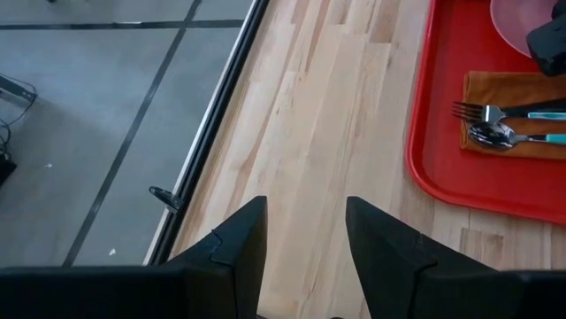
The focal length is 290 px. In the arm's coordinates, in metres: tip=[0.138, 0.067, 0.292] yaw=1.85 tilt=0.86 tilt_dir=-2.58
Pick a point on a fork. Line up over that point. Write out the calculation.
Fork: at (486, 110)
Where the gripper would land: (366, 277)
Offset right in the image ≈ 0.185 m
Offset up in the image ≈ 0.202 m
Image right, in the arm's axes = (cos(yaw), sin(yaw)) = (cos(1.85), sin(1.85)) = (-0.276, 0.961)
Image up, in the arm's axes = (-sin(yaw), cos(yaw)) = (-0.961, -0.276)
Move = offset right * image right + offset up * image up = 0.185 * (-0.276, 0.961) + 0.202 * (-0.961, -0.276) = (-0.245, 0.122) m
Goal = tip + move = (0.138, 0.067) + (-0.245, 0.122) = (-0.107, 0.189) m
Distance to move = sqrt((-0.245)^2 + 0.122^2) = 0.274 m
Lined up already (within 0.02 m)? 0.274 >= 0.02, so no
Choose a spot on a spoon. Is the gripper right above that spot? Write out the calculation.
Spoon: at (495, 136)
Where the gripper would land: (366, 277)
Offset right in the image ≈ 0.186 m
Offset up in the image ≈ 0.165 m
Image right, in the arm's axes = (cos(yaw), sin(yaw)) = (cos(1.85), sin(1.85)) = (-0.276, 0.961)
Image up, in the arm's axes = (-sin(yaw), cos(yaw)) = (-0.961, -0.276)
Move = offset right * image right + offset up * image up = 0.186 * (-0.276, 0.961) + 0.165 * (-0.961, -0.276) = (-0.210, 0.133) m
Goal = tip + move = (0.138, 0.067) + (-0.210, 0.133) = (-0.072, 0.200) m
Distance to move = sqrt((-0.210)^2 + 0.133^2) = 0.249 m
Lined up (within 0.02 m)? 0.249 >= 0.02, so no
